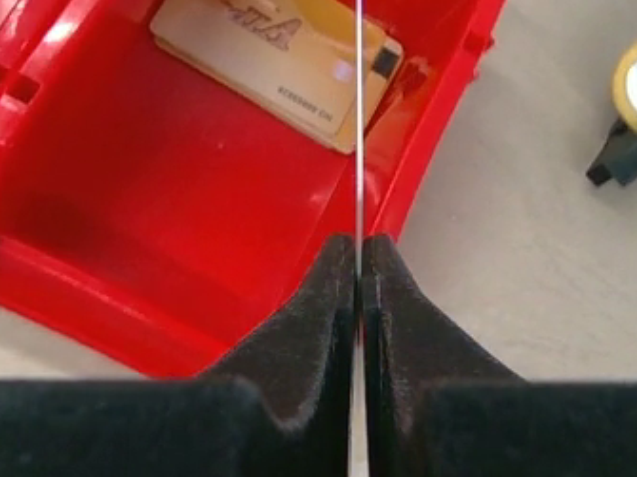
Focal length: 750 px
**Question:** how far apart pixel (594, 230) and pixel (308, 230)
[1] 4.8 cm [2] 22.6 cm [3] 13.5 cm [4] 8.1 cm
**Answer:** 3

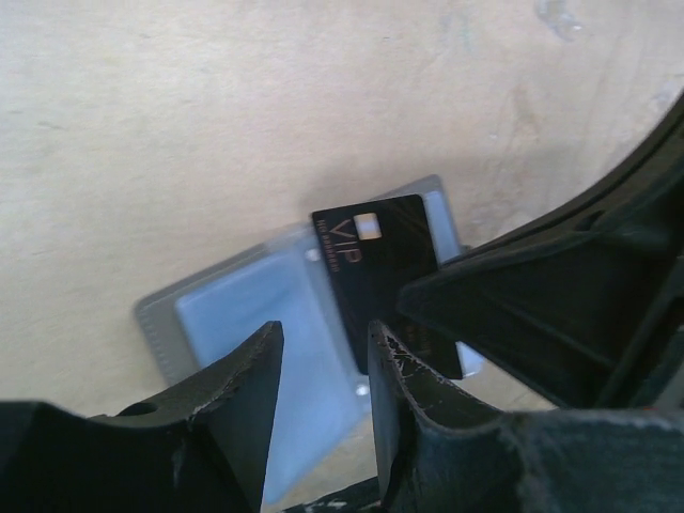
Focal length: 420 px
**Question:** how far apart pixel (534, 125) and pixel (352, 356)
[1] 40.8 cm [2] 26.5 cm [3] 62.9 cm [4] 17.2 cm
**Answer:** 4

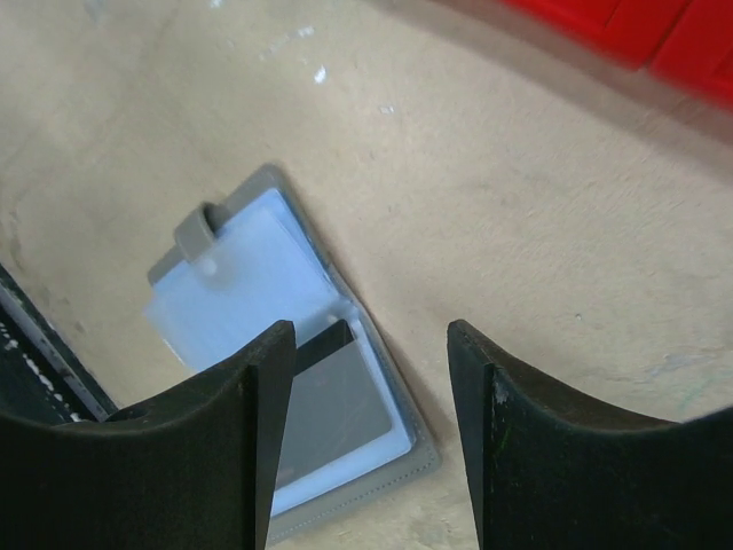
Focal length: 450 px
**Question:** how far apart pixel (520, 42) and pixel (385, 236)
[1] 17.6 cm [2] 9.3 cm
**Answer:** 2

